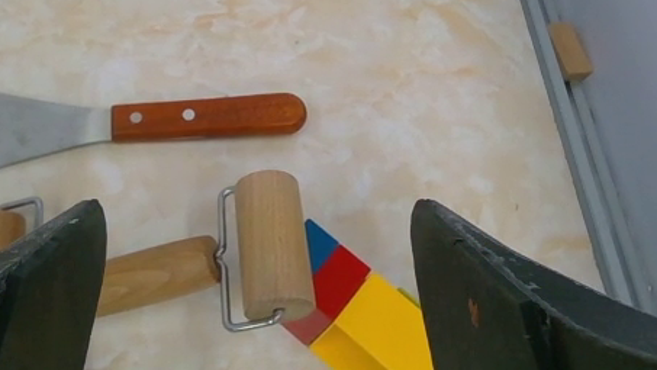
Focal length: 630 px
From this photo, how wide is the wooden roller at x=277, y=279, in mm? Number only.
29

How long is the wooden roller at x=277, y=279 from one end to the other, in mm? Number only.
61

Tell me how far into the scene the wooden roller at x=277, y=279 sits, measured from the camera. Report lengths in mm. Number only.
251

